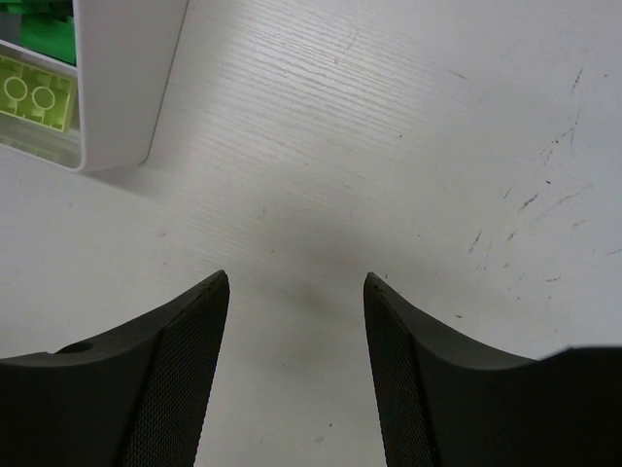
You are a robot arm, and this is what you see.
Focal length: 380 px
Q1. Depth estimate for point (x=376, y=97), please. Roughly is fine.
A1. 24 cm

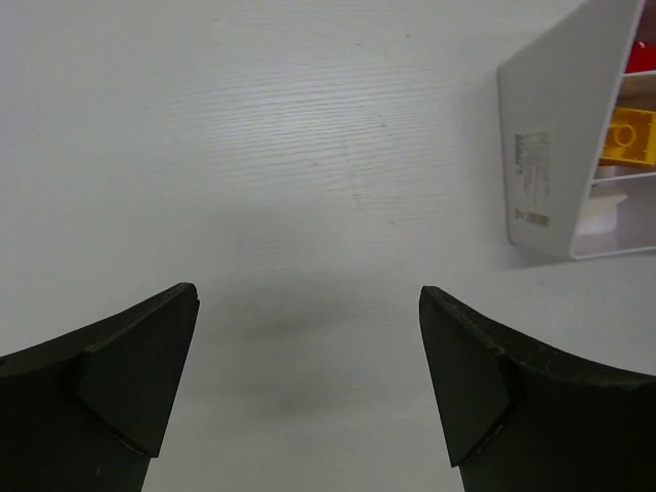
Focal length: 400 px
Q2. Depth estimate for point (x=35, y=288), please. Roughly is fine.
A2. 29 cm

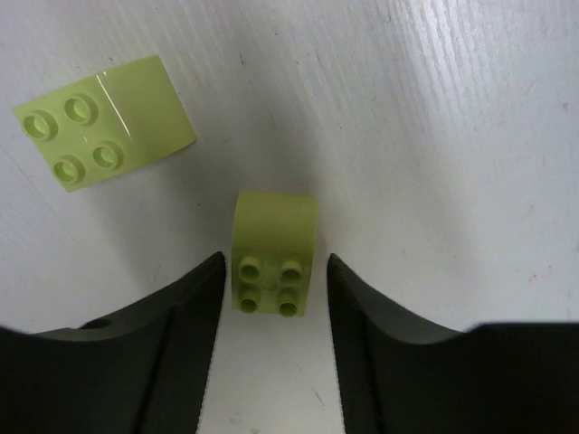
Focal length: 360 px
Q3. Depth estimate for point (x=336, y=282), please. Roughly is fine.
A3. 11 cm

